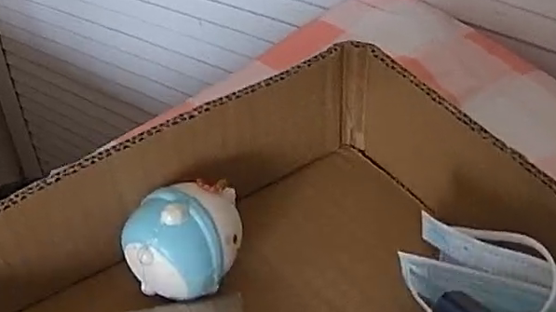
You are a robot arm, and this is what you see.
For the blue-and-white plush toy, the width is 0.05m.
